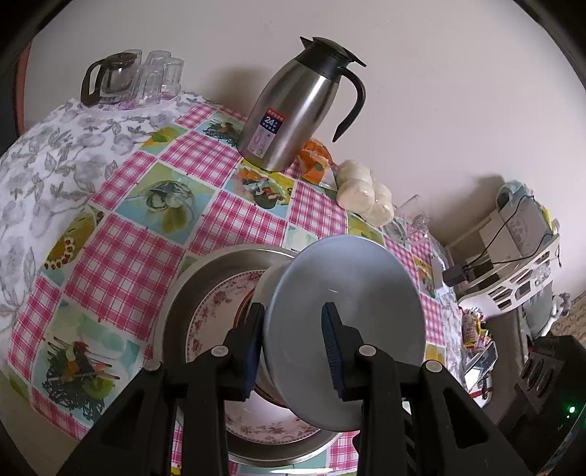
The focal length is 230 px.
From the lens, point (257, 218) is about 34.5 centimetres away.
Measured point to point, point (147, 207) and point (466, 267) are 72.5 centimetres apart.
Seen from the camera, point (195, 147) lies further off than point (147, 207) by about 9.4 centimetres.
Point (378, 300) sits 15.1 centimetres from the camera.
The scene depth at point (389, 287) is 14.8 centimetres.
In this image, the depth of point (466, 267) is roughly 48.6 centimetres.
The range from the camera to point (403, 78) is 37.6 centimetres.
